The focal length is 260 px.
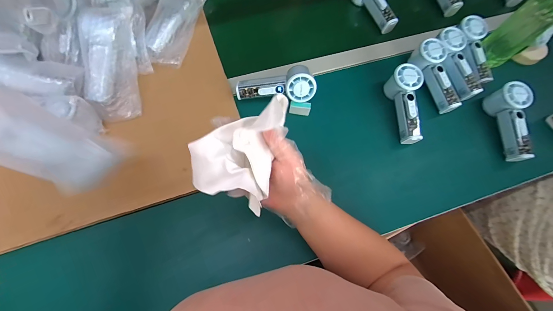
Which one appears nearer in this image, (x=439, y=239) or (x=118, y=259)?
(x=118, y=259)

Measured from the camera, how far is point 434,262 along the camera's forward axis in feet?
3.35

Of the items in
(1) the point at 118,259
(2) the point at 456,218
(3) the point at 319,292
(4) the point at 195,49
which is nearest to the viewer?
(3) the point at 319,292

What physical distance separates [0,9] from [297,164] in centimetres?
56.9

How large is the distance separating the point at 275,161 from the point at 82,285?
0.43 metres

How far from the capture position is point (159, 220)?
1.925 ft

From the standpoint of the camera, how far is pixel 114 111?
0.47 metres

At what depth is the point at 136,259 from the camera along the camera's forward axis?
0.54 metres

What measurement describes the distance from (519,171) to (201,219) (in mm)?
697

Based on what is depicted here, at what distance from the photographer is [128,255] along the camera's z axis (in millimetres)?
530

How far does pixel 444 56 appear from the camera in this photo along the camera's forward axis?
524 mm

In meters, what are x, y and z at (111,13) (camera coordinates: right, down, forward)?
(-0.287, -0.247, 0.447)

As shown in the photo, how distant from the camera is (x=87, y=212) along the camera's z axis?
1.401 feet

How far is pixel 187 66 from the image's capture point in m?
0.59

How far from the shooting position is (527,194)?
0.66 meters

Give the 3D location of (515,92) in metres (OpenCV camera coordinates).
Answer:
(0.461, -0.123, 0.498)

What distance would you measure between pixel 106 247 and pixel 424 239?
3.415 ft

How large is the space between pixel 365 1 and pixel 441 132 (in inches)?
14.18

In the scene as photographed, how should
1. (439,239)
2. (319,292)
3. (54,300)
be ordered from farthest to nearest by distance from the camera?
(439,239)
(54,300)
(319,292)

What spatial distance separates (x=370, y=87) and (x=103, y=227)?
2.111 feet

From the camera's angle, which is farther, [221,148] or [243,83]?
[243,83]

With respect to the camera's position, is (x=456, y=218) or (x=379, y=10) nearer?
(x=379, y=10)

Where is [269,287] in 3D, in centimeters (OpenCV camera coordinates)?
(-0.8, 15.0, 29.2)
